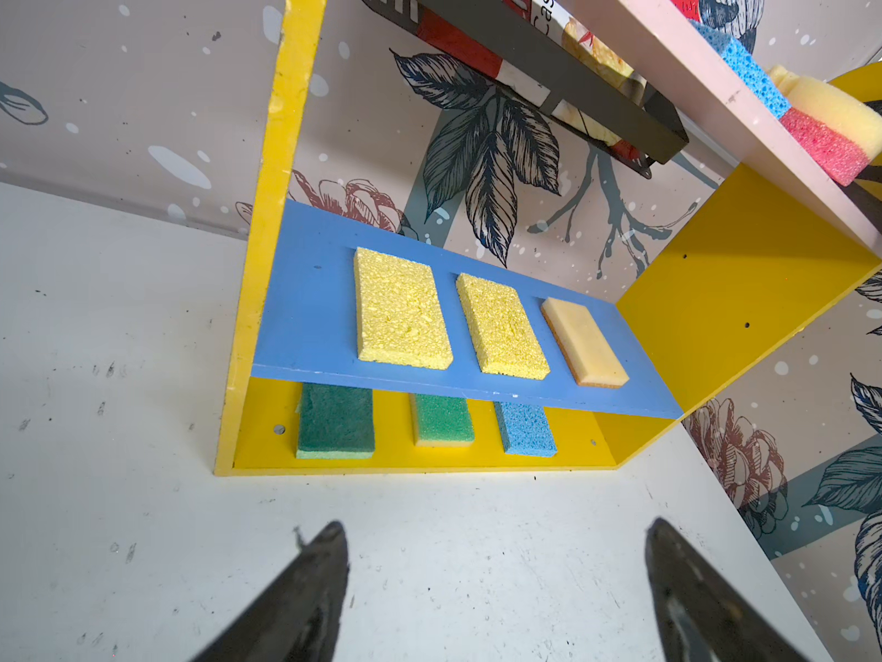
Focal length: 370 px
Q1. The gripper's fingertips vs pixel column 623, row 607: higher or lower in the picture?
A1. higher

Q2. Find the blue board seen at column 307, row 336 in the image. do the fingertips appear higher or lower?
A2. lower

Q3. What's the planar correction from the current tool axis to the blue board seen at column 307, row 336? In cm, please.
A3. 14.0 cm to the left; 4.6 cm down

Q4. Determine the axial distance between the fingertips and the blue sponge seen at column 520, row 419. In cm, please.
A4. 33.2 cm

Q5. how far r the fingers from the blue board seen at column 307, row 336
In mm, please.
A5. 234 mm

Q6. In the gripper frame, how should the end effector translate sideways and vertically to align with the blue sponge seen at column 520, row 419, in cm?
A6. 3.6 cm to the right; 24.8 cm down

